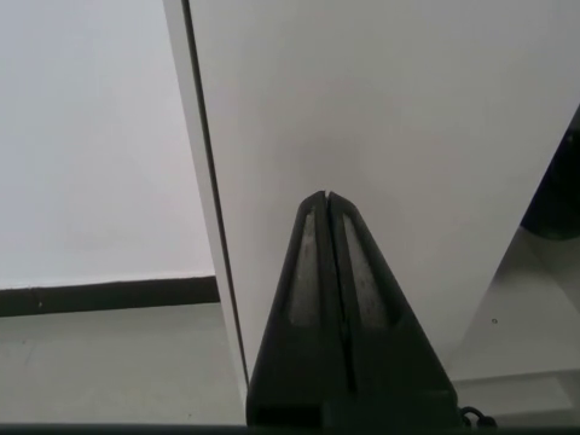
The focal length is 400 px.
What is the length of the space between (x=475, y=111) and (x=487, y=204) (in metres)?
0.076

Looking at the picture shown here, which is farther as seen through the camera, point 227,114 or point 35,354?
point 35,354

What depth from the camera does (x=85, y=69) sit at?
438 mm

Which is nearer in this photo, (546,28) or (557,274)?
(546,28)

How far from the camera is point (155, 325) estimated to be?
650mm

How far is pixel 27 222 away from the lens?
562 mm

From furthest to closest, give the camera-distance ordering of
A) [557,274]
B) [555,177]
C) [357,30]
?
1. [557,274]
2. [555,177]
3. [357,30]

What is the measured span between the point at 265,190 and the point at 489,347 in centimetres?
41.2

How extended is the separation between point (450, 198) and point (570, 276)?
0.406m

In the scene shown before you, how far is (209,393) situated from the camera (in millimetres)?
572

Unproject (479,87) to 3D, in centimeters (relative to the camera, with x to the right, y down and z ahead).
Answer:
(10.0, -6.9, 20.9)

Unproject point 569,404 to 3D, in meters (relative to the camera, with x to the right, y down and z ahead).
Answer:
(0.390, 0.261, 0.540)

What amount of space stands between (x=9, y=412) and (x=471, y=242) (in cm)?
64.7

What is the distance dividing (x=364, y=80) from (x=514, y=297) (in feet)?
1.562

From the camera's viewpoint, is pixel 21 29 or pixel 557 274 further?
pixel 557 274

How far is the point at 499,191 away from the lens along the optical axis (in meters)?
0.259

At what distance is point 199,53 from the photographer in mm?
170

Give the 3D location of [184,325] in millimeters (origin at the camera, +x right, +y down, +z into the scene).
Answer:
(-174, 178, 649)

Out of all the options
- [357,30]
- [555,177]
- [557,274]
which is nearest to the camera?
[357,30]

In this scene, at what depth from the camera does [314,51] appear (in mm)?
176

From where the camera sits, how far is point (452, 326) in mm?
360

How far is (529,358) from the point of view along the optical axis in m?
0.474

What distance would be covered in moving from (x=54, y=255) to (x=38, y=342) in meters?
0.155
